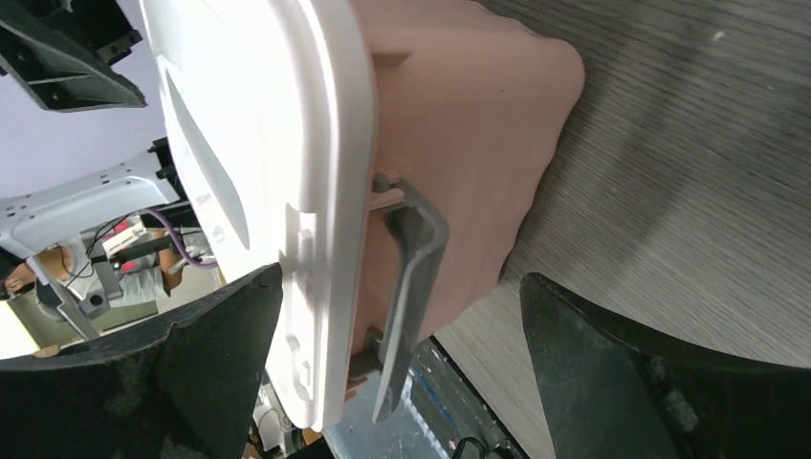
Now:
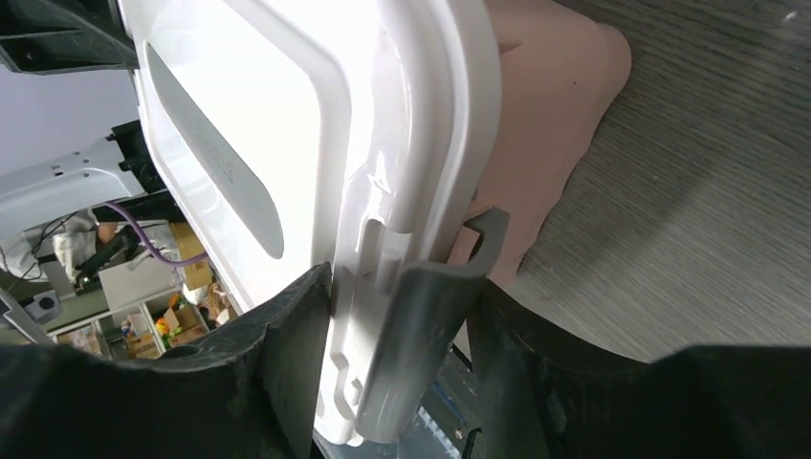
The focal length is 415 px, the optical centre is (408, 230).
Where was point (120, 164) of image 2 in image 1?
[157, 173]
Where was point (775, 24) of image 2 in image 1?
[705, 43]
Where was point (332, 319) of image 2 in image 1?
[282, 306]
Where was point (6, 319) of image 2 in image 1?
[58, 312]
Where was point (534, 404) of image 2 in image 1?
on the gripper
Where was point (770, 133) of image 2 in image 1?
[709, 146]
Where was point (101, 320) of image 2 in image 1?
hidden
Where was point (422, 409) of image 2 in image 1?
[420, 418]
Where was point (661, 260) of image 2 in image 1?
[622, 271]
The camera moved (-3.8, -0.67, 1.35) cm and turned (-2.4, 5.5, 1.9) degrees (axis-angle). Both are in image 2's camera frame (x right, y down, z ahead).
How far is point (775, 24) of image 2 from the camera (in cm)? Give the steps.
In image 1: (705, 43)
Lens distortion: small
With the camera's turn undone = (705, 43) rotated by (2.4, -5.5, -1.9) degrees = (647, 25)
Parallax in x = 647 - 775 = -128 px
Pixels from centre = 647 - 408 = 239 px
Depth = (focal length * move right - pixels from centre * move ahead) / parallax = (415 * (-3.8) - 239 * 1.35) / (-128) = (-1577 - 322.65) / (-128) = -1899.65 / (-128) = 14.8 cm
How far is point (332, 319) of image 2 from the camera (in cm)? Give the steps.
In image 1: (282, 306)
Lens distortion: small
With the camera's turn undone = (282, 306) rotated by (2.4, -5.5, -1.9) degrees = (241, 295)
Parallax in x = 241 - 332 = -91 px
Pixels from centre = 241 - 408 = -167 px
Depth = (focal length * move right - pixels from centre * move ahead) / parallax = (415 * (-3.8) - (-167) * 1.35) / (-91) = (-1577 - (-225.45)) / (-91) = -1351.55 / (-91) = 14.9 cm
